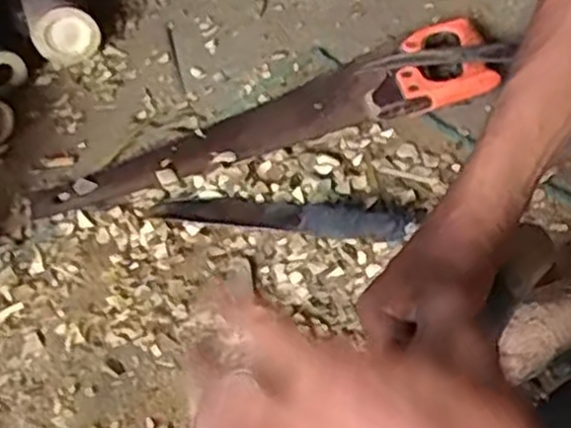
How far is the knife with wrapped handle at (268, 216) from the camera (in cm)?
73.3
